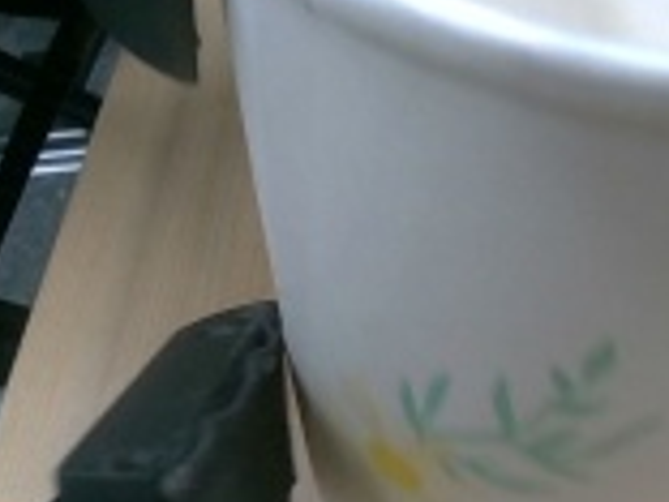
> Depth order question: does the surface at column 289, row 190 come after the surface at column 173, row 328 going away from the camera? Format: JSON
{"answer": false}
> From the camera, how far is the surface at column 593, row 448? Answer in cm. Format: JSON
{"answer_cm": 6.3}
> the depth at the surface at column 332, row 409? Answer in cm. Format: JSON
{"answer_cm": 7.9}
